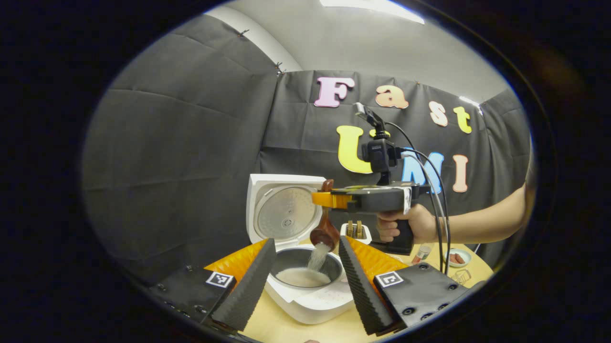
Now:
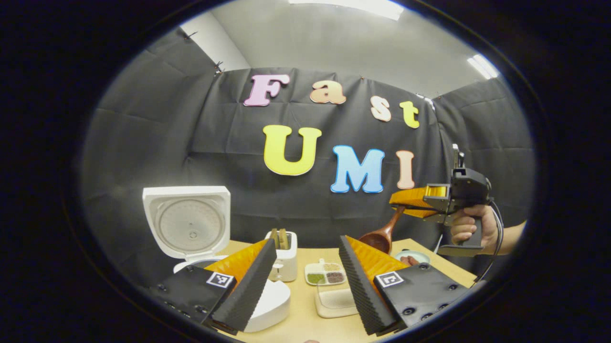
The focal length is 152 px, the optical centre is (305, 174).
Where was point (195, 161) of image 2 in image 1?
[268, 156]
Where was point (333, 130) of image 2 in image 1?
[399, 133]
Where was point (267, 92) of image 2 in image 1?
[335, 94]
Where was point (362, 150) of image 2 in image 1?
[425, 153]
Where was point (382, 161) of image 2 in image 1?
[441, 164]
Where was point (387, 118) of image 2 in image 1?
[445, 123]
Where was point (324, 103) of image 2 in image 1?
[390, 107]
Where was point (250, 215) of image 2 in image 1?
hidden
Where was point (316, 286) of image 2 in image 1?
hidden
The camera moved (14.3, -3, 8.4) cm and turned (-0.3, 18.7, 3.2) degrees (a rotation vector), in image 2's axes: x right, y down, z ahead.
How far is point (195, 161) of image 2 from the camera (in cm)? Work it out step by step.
Same point in image 1: (268, 156)
Lens distortion: too large to triangulate
Depth: about 84.7 cm
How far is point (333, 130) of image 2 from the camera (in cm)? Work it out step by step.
Same point in image 1: (399, 133)
Lens distortion: too large to triangulate
Depth: about 97.8 cm
